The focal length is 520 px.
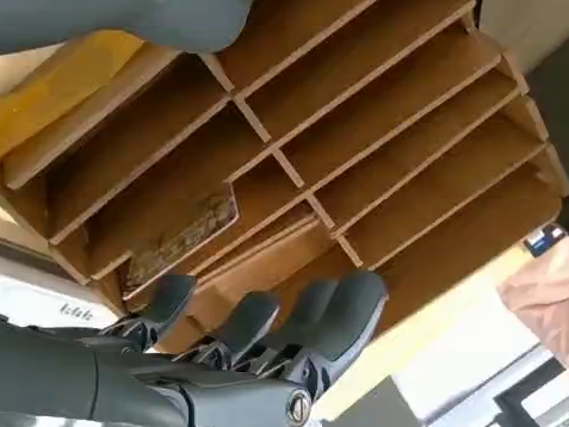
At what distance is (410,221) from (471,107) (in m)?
0.06

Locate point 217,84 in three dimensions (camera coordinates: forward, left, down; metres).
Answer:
(0.210, 0.027, -0.052)

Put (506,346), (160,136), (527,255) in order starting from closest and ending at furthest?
1. (160,136)
2. (527,255)
3. (506,346)

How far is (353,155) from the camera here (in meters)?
0.22

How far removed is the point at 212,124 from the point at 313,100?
5.0 centimetres

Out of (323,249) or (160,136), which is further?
(323,249)

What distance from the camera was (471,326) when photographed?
252.6 centimetres

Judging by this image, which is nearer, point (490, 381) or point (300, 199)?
point (300, 199)

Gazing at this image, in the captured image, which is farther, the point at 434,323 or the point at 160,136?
the point at 434,323

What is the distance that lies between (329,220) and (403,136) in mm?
51

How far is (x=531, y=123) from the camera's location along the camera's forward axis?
23.7cm

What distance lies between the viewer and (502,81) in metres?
0.23

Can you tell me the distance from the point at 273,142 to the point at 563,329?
30.30 inches

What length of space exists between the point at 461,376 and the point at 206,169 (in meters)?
3.04

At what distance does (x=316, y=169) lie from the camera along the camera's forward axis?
0.23m

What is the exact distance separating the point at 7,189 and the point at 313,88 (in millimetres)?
134

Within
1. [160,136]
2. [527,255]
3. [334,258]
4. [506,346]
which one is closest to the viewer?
[160,136]

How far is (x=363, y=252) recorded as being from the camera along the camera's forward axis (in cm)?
25.3

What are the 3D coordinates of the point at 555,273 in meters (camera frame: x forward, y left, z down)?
(0.762, -0.391, 0.088)

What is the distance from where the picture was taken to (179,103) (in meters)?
0.22

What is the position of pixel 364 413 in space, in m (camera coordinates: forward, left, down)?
(1.155, -0.180, 0.453)

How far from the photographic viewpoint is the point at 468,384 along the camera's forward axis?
10.033 feet

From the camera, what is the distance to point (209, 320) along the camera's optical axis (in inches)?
11.74
